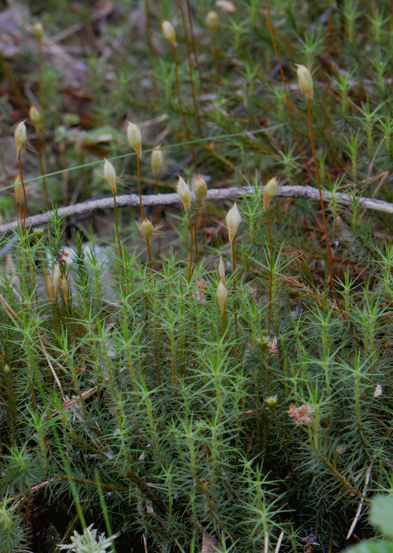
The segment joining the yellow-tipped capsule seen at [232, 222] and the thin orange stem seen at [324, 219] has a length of 3.0 cm.
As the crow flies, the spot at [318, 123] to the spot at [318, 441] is 12.7 cm.
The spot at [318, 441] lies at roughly 15.9 cm from the camera.
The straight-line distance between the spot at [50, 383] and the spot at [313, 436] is 6.5 cm.
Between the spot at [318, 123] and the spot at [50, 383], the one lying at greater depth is the spot at [318, 123].
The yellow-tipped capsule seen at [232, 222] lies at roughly 17.1 cm from the camera.
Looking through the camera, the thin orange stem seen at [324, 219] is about 18.9 cm away.
